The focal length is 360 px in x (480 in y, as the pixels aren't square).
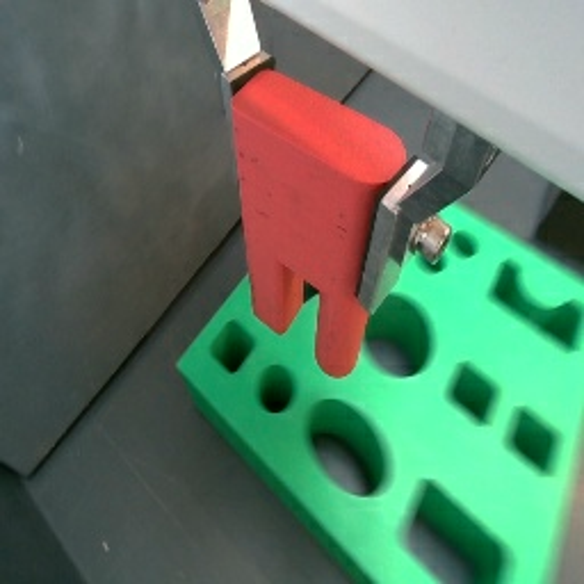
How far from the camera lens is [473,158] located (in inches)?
3.48

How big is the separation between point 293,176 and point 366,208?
0.089 ft

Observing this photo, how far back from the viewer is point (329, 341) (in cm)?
16.5

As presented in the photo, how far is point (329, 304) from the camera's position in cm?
15.0

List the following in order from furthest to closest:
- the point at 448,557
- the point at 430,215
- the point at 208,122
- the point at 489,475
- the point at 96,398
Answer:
the point at 208,122
the point at 96,398
the point at 448,557
the point at 489,475
the point at 430,215

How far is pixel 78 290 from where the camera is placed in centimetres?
28.1

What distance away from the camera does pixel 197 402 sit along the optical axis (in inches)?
10.66

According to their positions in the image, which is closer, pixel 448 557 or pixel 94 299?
pixel 448 557

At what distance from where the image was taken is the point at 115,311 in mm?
298

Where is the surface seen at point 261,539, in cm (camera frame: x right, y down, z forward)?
(-1.7, 12.7, 24.6)

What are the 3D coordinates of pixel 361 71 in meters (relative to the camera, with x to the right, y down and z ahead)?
(0.107, -0.235, 0.499)

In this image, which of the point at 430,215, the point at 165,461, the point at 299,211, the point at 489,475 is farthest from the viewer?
the point at 165,461

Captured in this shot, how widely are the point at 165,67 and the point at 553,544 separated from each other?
1.272ft

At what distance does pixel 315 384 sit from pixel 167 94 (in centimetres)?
23.8

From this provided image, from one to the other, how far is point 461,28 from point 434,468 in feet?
0.663

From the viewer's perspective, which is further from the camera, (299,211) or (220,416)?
(220,416)

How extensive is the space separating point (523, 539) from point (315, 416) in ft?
0.426

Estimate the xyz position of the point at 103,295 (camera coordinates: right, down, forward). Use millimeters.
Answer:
(-149, 1, 292)

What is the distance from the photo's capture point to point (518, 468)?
0.711 ft

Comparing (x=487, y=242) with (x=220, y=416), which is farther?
(x=487, y=242)

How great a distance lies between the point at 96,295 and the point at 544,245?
16.63 inches

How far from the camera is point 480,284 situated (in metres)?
0.278

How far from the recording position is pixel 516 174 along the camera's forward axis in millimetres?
406
